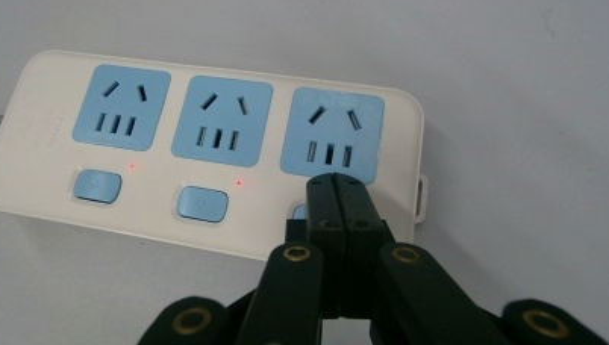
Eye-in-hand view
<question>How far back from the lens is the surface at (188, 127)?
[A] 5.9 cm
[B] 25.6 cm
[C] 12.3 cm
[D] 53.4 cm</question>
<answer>C</answer>
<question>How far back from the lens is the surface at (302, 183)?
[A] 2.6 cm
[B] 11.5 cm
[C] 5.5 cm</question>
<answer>B</answer>
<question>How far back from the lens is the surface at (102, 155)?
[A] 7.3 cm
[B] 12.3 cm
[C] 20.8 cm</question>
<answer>B</answer>
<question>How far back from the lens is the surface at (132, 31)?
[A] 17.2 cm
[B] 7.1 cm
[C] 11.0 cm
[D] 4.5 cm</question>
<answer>A</answer>
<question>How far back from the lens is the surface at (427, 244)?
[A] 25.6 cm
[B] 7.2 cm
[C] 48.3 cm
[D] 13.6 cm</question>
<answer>D</answer>
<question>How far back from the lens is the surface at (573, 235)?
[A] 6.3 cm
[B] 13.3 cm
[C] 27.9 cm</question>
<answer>B</answer>
